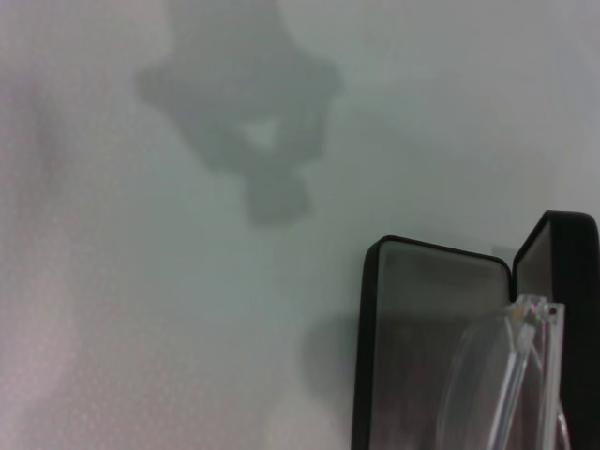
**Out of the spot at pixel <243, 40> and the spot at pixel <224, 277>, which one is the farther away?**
spot at pixel <243, 40>

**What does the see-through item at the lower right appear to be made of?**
Clear plastic

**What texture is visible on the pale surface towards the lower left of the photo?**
Fine, pale speckles

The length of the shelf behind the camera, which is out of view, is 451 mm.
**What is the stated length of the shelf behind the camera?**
The shelf is stated to be 451 mm long.

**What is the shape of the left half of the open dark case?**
It is roughly rectangular with rounded corners.

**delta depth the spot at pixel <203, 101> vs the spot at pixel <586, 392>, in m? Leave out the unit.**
0.073

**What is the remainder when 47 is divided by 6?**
Five

